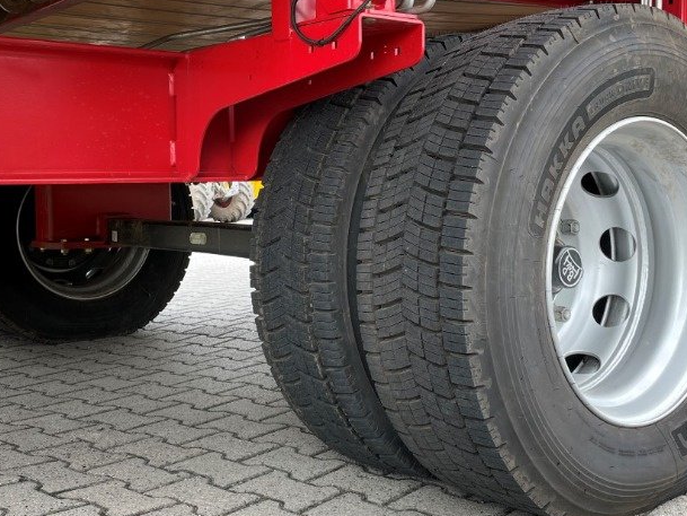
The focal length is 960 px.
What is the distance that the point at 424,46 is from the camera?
2.35 m

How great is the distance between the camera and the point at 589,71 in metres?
2.26

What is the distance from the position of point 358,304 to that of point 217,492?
2.21 feet

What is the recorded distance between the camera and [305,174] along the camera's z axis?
2.46 meters

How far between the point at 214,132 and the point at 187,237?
1.16 meters

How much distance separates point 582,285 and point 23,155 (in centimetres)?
156

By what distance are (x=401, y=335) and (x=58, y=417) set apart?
5.27 ft

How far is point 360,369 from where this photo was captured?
7.79ft

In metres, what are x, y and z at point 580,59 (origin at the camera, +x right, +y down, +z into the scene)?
(0.55, -0.46, 2.26)

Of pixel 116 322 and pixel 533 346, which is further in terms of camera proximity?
pixel 116 322

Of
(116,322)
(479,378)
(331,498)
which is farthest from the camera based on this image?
(116,322)

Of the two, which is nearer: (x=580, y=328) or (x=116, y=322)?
(x=580, y=328)

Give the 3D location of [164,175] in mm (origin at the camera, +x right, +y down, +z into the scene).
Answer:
(-479, -220, 2549)

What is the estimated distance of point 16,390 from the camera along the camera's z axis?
12.0ft

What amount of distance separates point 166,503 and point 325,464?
0.50 metres

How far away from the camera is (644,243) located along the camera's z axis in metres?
2.77

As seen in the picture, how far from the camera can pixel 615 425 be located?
2.33 m

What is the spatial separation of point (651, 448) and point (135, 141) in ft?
4.90

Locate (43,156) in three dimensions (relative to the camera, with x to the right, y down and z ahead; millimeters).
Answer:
(-743, -251, 2352)

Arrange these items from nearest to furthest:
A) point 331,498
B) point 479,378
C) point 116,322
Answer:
point 479,378 → point 331,498 → point 116,322

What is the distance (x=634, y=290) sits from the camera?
276 cm

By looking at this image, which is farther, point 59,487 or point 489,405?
point 59,487

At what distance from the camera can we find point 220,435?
3.03 metres
